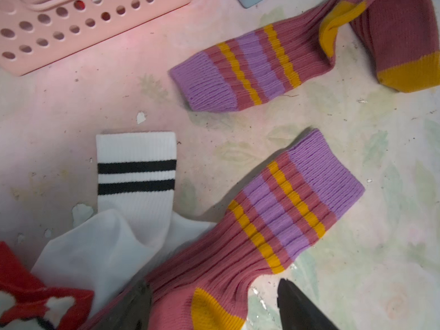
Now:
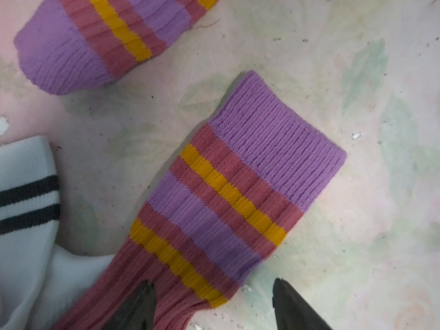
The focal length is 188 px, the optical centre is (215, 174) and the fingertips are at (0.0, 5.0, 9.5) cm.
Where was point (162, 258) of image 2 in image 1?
[246, 231]
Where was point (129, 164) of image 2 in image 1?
[226, 165]
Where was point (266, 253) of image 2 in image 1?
[312, 242]
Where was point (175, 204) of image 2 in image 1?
[259, 196]
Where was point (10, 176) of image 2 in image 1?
[142, 153]
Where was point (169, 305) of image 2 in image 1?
[246, 264]
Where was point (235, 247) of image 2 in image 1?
[294, 233]
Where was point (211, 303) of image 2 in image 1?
[273, 269]
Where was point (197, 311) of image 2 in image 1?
[261, 274]
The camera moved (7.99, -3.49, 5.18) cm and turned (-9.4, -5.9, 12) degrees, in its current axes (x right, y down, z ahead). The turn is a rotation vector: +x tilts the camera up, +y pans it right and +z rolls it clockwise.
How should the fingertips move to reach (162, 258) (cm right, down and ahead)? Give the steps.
In image 1: (246, 231)
Lens distortion: small
With the camera's turn undone = (246, 231) rotated by (9.4, 5.9, -12) degrees = (273, 190)
Shift in x = 273 - 162 = 111 px
Pixels from centre = 273 - 215 = 58 px
Depth = (focal length · move right - pixels from centre · move ahead) / shift = (188 · 7.99 - 58 · 5.18) / 111 = (1502.12 - 300.44) / 111 = 1201.68 / 111 = 10.8 cm
Right of the camera ≈ -3.0 cm
Down from the camera ≈ 4.5 cm
From the fingertips = (right, down, depth) - fingertips = (-3.0, 4.5, 10.8) - (0.0, 5.0, 9.5) = (-3.0, -0.5, 1.3) cm
Between the fingers? maybe
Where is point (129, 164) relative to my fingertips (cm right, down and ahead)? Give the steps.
In image 1: (226, 165)
Lens distortion: small
With the camera's turn undone = (226, 165) rotated by (9.4, 5.9, -12) degrees = (240, 129)
Shift in x = 240 - 129 = 111 px
Pixels from centre = 240 - 215 = 25 px
Depth = (focal length · move right - pixels from centre · move ahead) / shift = (188 · 7.99 - 25 · 5.18) / 111 = (1502.12 - 129.5) / 111 = 1372.62 / 111 = 12.4 cm
Right of the camera = (x - centre x) · depth / focal length = (129 - 215) · 12.4 / 188 = -5.7 cm
Down from the camera = (y - centre y) · depth / focal length = (164 - 174) · 12.4 / 188 = -0.7 cm
From the fingertips = (right, down, depth) - fingertips = (-5.7, -0.7, 12.4) - (0.0, 5.0, 9.5) = (-5.7, -5.7, 2.9) cm
Between the fingers? no
